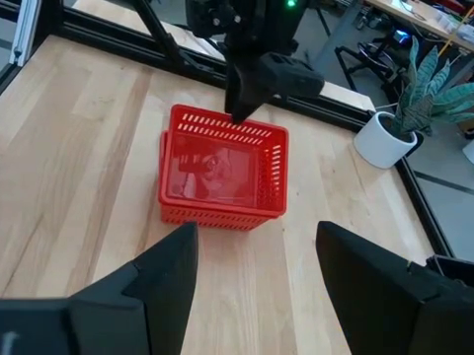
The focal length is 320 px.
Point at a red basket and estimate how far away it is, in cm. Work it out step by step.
Pixel: (223, 158)
Edge pixels: (217, 227), (229, 115)
Apparent size = sqrt((229 - 217)^2 + (227 - 115)^2) = 113 px
Physical size: about 13.8 cm
Depth = focal length * physical size / apparent size = 320 * 13.8 / 113 = 39.1 cm
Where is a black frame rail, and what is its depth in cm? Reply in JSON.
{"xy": [153, 49], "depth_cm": 60.0}
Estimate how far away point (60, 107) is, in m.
0.455
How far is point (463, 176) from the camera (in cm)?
254.5
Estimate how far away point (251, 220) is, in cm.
38.2
